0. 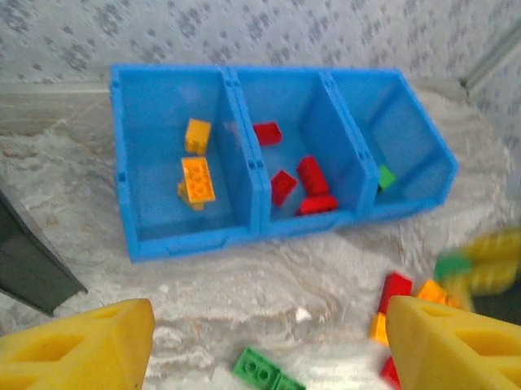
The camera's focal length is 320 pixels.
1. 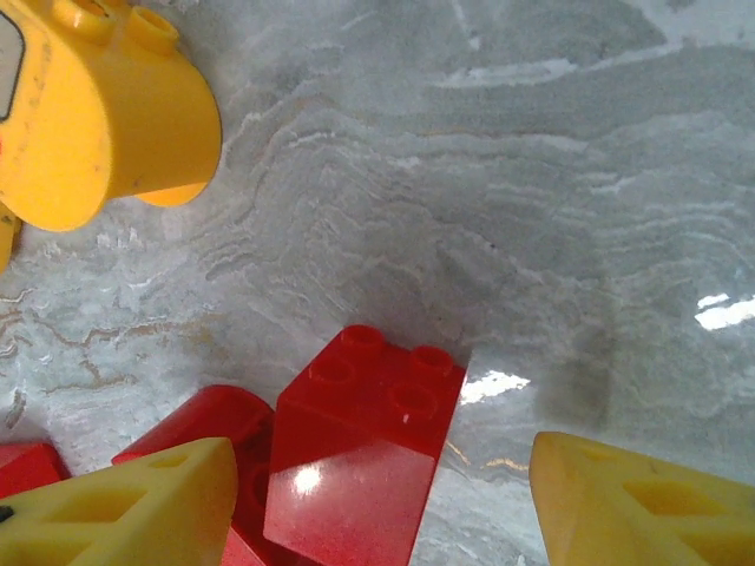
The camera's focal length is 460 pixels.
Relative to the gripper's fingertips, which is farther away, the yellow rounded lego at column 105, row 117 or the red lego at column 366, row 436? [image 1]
The yellow rounded lego

